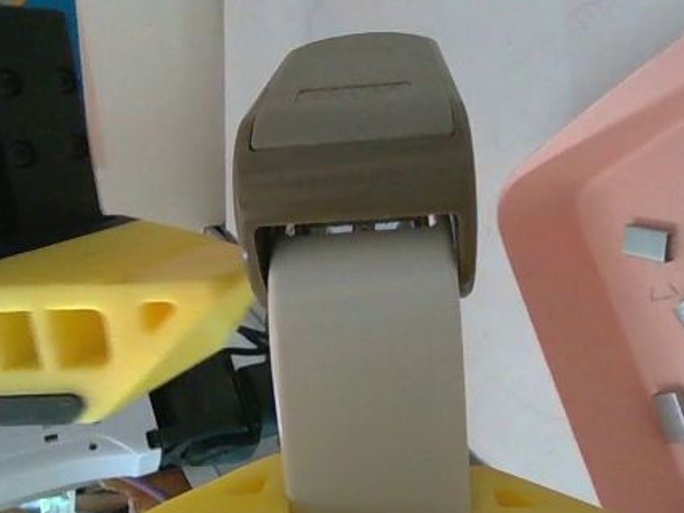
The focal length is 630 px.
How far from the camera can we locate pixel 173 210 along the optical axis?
762mm

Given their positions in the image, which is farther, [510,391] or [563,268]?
[510,391]

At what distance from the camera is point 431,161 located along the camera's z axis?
0.076 meters

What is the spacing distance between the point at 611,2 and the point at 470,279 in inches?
8.87

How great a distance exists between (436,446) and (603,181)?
0.715 feet

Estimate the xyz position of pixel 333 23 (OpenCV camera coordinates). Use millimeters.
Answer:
(-5, -167, 455)

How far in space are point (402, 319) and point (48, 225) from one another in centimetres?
11.6

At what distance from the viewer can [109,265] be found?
120mm

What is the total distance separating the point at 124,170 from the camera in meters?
0.718

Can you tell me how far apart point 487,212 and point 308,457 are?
0.276 m

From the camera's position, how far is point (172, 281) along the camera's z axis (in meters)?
0.105

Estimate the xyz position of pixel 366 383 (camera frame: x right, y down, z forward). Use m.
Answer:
(0.003, 0.015, 0.073)

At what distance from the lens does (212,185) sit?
0.773 meters

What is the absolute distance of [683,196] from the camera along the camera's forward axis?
9.04 inches

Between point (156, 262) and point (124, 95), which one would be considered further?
point (124, 95)

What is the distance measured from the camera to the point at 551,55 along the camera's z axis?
28.3cm

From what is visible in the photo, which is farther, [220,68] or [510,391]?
[220,68]

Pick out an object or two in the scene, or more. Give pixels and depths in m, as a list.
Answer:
- beige stapler (356, 172): 0.076 m
- pink tray (579, 286): 0.264 m
